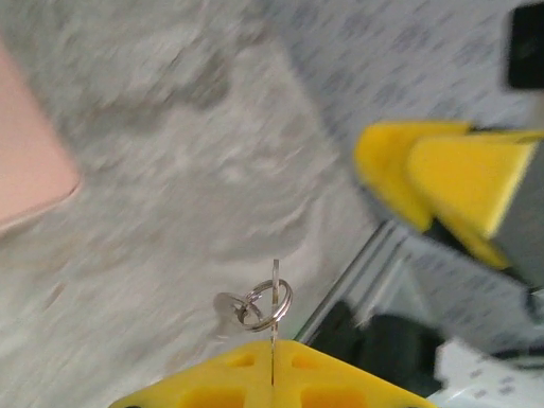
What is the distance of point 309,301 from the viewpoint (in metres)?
0.527

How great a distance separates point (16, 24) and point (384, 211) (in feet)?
1.921

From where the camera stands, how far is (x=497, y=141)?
0.461ft

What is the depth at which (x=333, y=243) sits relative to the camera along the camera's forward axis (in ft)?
1.966

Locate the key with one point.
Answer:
(275, 276)

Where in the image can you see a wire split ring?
[269, 304]

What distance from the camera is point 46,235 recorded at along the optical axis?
0.330 m

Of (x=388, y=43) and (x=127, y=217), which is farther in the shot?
(x=388, y=43)

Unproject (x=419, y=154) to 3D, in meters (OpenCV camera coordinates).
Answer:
(0.053, -0.018, 0.150)

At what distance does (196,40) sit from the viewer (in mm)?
519

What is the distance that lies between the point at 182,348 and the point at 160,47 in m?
0.329

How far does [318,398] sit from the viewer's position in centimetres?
7.0

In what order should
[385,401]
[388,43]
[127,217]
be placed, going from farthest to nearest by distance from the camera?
[388,43], [127,217], [385,401]

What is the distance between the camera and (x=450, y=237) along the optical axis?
0.208m

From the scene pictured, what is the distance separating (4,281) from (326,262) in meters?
0.386

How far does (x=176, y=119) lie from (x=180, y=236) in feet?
0.438

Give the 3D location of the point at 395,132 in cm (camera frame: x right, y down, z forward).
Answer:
(5.4, -3.1, 18.5)

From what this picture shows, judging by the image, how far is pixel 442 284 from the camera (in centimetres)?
72.7
